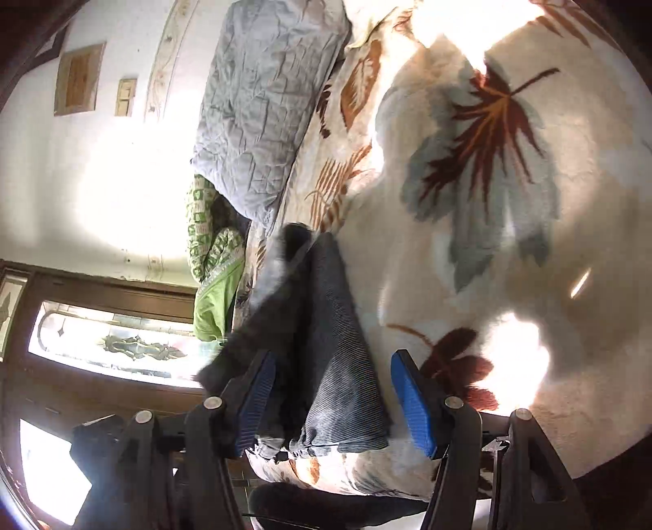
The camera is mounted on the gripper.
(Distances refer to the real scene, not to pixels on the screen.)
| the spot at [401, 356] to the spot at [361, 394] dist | 6.5 centimeters. |
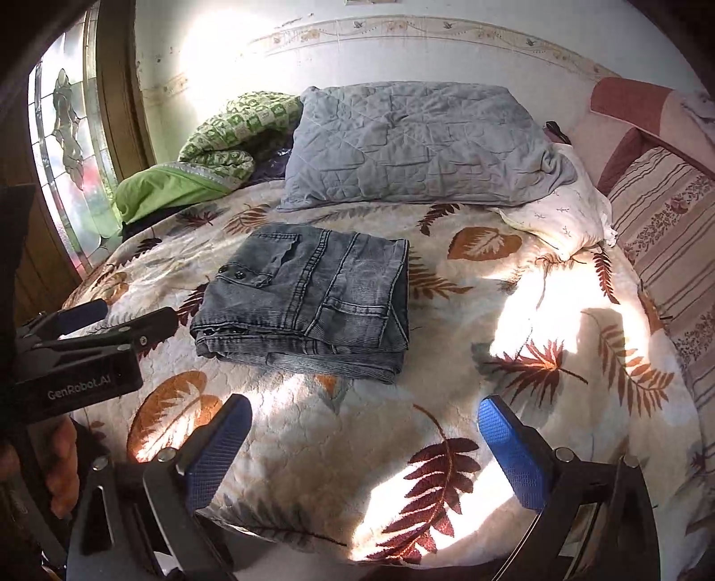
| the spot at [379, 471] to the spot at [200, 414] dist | 17.9 centimeters. |
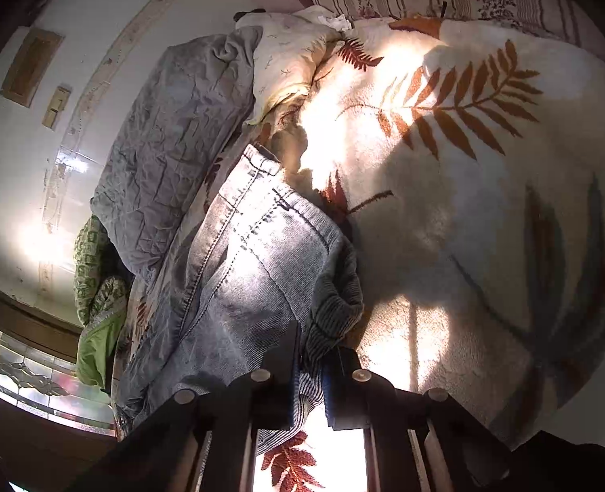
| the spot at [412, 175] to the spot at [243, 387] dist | 14.8 centimeters. |
